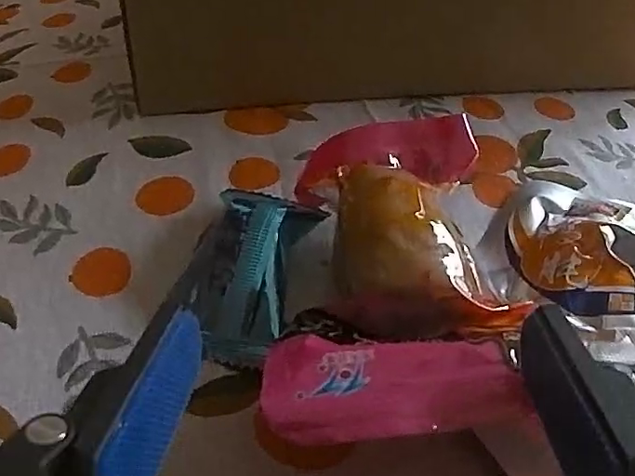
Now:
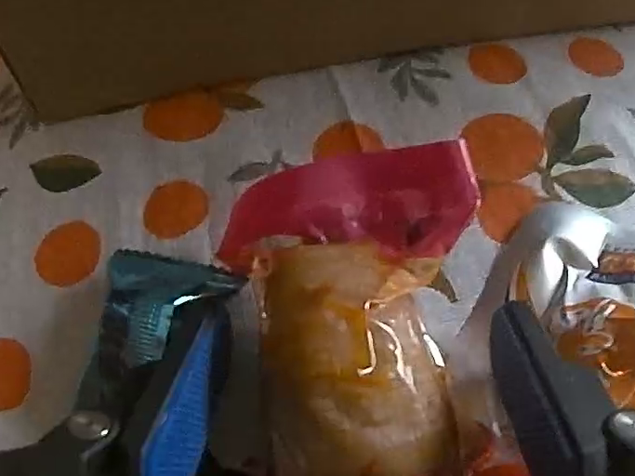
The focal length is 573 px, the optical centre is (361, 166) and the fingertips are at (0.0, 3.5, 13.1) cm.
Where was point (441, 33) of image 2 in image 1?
[443, 84]
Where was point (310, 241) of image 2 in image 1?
[372, 164]
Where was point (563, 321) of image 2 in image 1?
[547, 231]
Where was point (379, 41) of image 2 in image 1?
[400, 84]
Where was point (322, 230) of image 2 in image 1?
[379, 166]
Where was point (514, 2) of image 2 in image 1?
[497, 66]
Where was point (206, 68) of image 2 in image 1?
[274, 90]
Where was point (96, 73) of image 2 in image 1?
[195, 79]
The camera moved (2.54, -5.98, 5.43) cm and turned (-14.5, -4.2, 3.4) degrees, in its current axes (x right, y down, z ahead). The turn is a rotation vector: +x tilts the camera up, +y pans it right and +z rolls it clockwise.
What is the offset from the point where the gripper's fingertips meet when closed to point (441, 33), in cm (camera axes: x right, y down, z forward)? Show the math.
Same point in image 1: (443, 84)
Lens distortion: small
Without the rotation = (443, 84) rotated by (14.5, 4.2, -3.4) degrees = (484, -82)
Shift in y = -82 − 33 = -115 px
Pixels from centre = -82 − 166 = -248 px
Depth = (focal length × move down − pixels from centre × move ahead) / shift = (573 × (-5.98) − (-248) × 5.43) / (-115) = (-3426.54 − (-1346.64)) / (-115) = -2079.9 / (-115) = 18.1 cm
Right of the camera = (x − centre x) × depth / focal length = (441 − 361) × 18.1 / 573 = 2.5 cm
Down from the camera = (y − centre y) × depth / focal length = (33 − 166) × 18.1 / 573 = -4.2 cm
From the fingertips = (right, down, depth) − fingertips = (2.5, -4.2, 18.1) − (0.0, 3.5, 13.1) = (2.5, -7.7, 5.0) cm
Is that point where the fingertips would close? no
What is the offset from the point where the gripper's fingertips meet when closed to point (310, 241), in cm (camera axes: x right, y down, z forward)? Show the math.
Same point in image 1: (372, 164)
Lens distortion: small
Without the rotation = (372, 164) rotated by (14.5, 4.2, -3.4) degrees = (411, 13)
Shift in y = 13 − 241 = -228 px
Pixels from centre = 13 − 166 = -153 px
Depth = (focal length × move down − pixels from centre × move ahead) / shift = (573 × (-5.98) − (-153) × 5.43) / (-228) = (-3426.54 − (-830.79)) / (-228) = -2595.75 / (-228) = 11.4 cm
Right of the camera = (x − centre x) × depth / focal length = (310 − 361) × 11.4 / 573 = -1.0 cm
Down from the camera = (y − centre y) × depth / focal length = (241 − 166) × 11.4 / 573 = 1.5 cm
From the fingertips = (right, down, depth) − fingertips = (-1.0, 1.5, 11.4) − (0.0, 3.5, 13.1) = (-1.0, -2.0, -1.7) cm
Is that point where the fingertips would close? no
